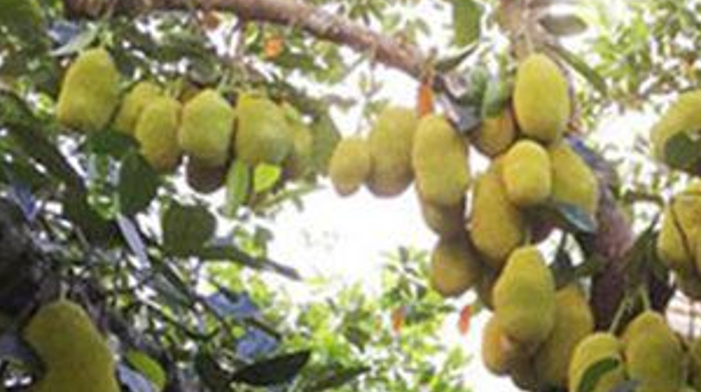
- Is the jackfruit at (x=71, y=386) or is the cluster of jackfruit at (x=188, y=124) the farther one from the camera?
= cluster of jackfruit
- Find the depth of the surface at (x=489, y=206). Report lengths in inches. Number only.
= 178.9
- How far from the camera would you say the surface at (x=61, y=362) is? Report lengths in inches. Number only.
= 125.1
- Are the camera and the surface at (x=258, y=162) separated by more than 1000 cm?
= No.
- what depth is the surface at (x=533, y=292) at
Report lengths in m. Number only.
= 4.344
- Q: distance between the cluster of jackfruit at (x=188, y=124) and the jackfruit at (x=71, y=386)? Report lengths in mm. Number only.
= 1830
